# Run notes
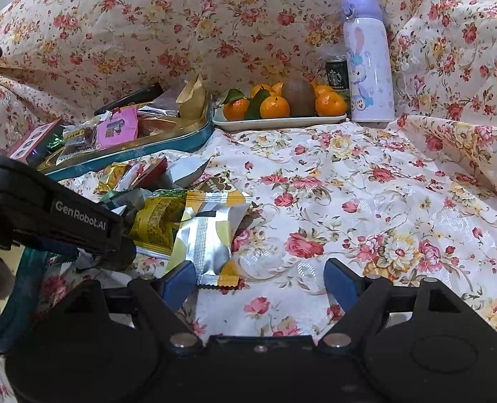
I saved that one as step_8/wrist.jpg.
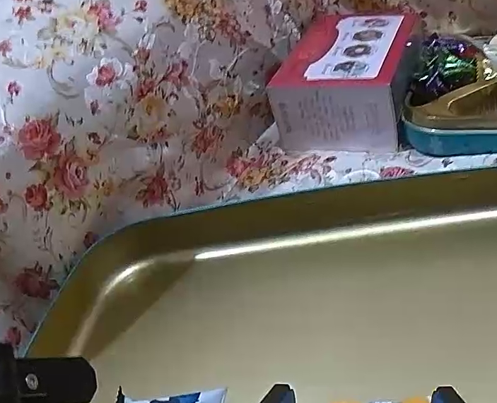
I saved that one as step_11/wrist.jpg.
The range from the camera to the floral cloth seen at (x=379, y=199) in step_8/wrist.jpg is twenty centimetres.
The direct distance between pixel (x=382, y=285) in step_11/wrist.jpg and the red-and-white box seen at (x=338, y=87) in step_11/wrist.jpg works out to seventeen centimetres.
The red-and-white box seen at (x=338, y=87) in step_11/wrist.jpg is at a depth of thirty-eight centimetres.
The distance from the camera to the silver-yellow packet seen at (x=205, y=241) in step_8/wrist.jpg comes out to seventeen centimetres.
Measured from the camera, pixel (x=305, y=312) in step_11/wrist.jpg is twenty-eight centimetres away.
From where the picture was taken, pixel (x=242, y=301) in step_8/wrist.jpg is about fifteen centimetres away.
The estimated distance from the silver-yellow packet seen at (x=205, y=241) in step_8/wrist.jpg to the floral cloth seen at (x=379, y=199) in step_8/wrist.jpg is fourteen centimetres.
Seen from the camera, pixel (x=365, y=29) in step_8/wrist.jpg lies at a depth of twenty-seven centimetres.
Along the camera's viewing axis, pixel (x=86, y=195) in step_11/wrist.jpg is thirty-four centimetres out.
